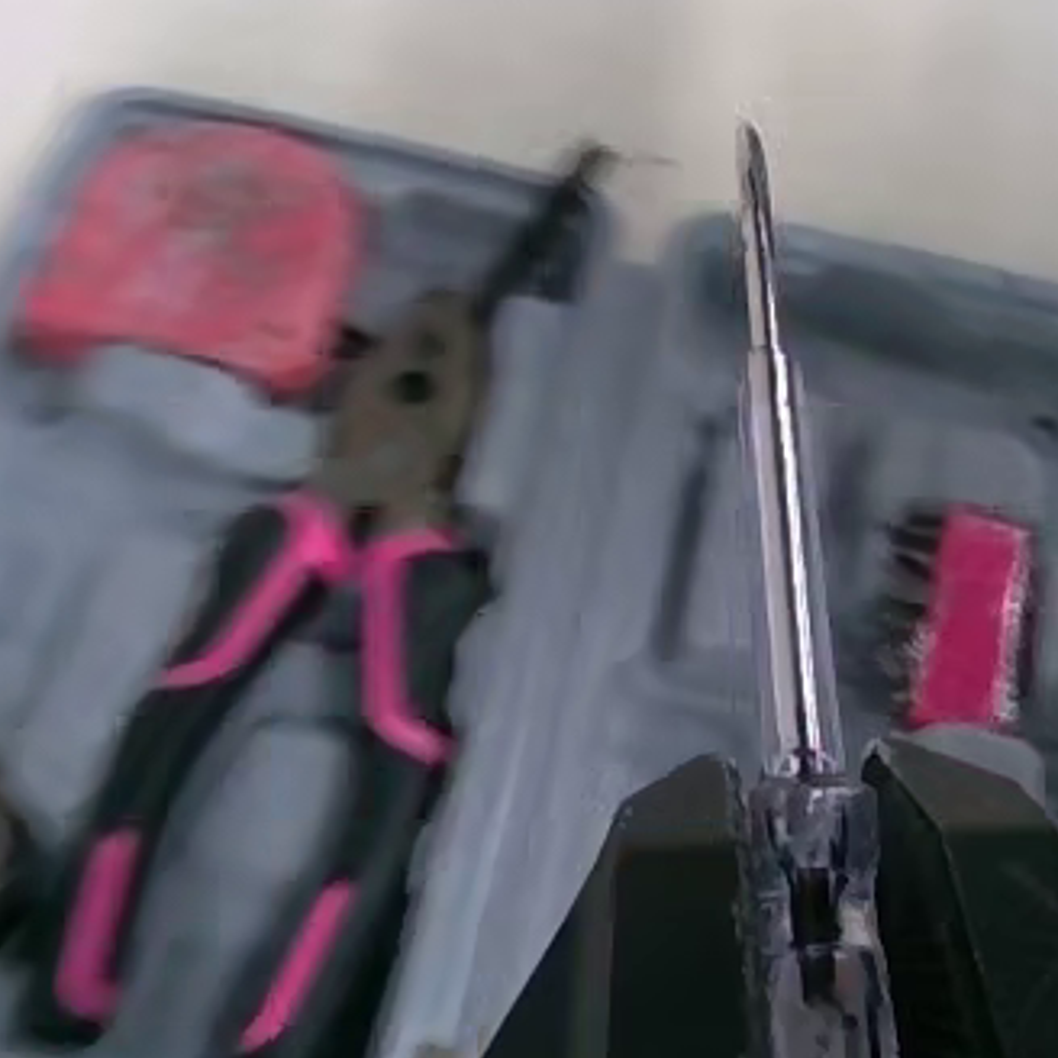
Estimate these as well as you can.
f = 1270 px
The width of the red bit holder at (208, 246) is 5.7 centimetres.
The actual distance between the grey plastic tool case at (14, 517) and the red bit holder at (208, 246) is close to 6.5 centimetres.
